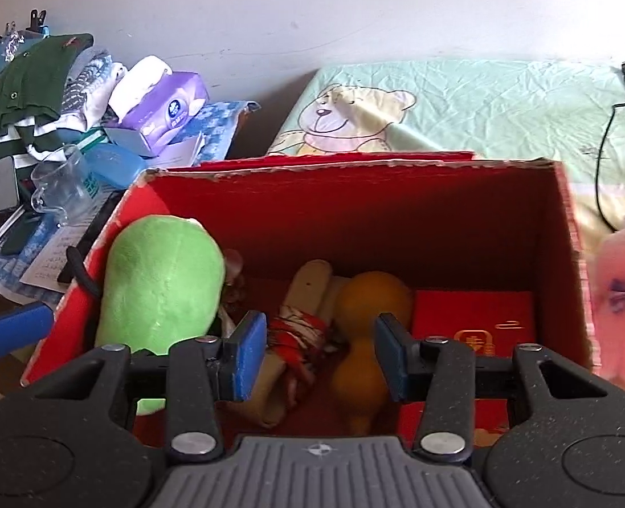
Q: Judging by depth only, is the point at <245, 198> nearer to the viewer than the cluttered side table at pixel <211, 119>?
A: yes
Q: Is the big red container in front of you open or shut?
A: It is open at the top.
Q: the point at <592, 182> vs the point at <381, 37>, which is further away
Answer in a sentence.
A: Measured from the camera, the farther of the point at <592, 182> and the point at <381, 37> is the point at <381, 37>.
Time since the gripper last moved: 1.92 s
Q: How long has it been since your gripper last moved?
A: 1.92 s
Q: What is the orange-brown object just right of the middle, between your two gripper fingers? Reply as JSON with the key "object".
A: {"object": "gourd"}
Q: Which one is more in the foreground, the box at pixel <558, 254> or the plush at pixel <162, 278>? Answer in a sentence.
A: In the depth comparison of the box at pixel <558, 254> and the plush at pixel <162, 278>, the closer one is the box.
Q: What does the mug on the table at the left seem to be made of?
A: Clear glass or plastic
